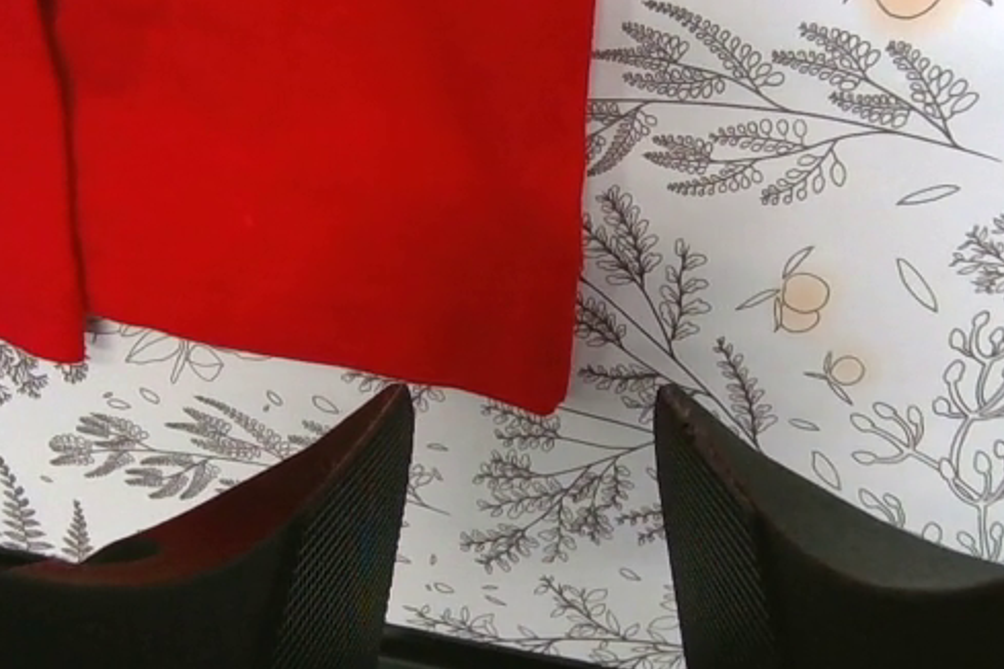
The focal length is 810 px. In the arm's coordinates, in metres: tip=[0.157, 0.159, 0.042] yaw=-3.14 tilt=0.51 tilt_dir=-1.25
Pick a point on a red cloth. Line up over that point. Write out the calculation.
Red cloth: pixel (276, 117)
Where the gripper would land: (552, 346)
Error right in the image ≈ -0.057 m
Error up in the image ≈ 0.047 m
Image right, in the arm's axes = (cos(yaw), sin(yaw)) = (cos(-3.14), sin(-3.14)) = (-1.000, -0.002)
Image up, in the arm's axes = (-sin(yaw), cos(yaw)) = (0.002, -1.000)
Move = error right * image right + error up * image up = -0.057 * (-1.000, -0.002) + 0.047 * (0.002, -1.000) = (0.057, -0.047) m
New position = tip + move = (0.157, 0.159) + (0.057, -0.047) = (0.214, 0.112) m
Length of the move = sqrt(0.057^2 + (-0.047)^2) = 0.074 m
Lined up to begin with (within 0.02 m)? 0.074 >= 0.02, so no
